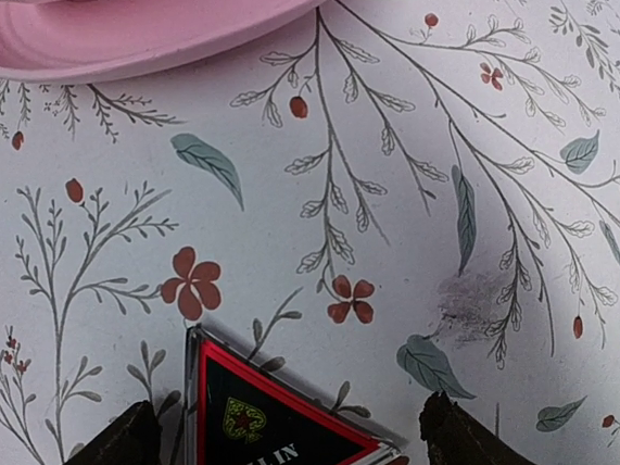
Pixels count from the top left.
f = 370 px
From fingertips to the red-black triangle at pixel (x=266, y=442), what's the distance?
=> The red-black triangle at pixel (x=266, y=442) is 0.9 centimeters away.
